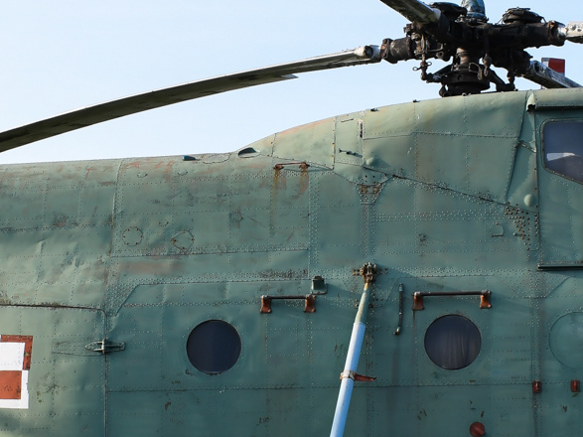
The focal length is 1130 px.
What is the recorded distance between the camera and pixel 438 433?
24.8 ft

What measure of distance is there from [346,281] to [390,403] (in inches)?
35.4

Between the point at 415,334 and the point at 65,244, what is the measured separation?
263cm

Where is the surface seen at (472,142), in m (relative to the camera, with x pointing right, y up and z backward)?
(1.28, 0.53, -8.08)

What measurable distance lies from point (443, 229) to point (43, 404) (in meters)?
3.09

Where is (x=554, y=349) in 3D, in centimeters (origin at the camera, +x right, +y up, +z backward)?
(178, -89, -757)

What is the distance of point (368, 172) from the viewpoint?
8.12 metres

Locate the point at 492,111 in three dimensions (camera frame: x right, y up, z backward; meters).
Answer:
(1.43, 0.75, -8.12)

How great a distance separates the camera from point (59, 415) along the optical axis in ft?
25.8

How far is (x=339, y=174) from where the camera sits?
321 inches

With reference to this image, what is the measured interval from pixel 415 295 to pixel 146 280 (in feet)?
6.24

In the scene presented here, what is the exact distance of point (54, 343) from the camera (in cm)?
795

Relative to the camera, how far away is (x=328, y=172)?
8.17 m

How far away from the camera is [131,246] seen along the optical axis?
8.12 meters

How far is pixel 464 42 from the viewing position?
8430 mm

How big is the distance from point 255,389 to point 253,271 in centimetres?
84

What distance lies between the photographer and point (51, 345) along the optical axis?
26.1 feet

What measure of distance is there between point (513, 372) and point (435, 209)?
4.20 feet
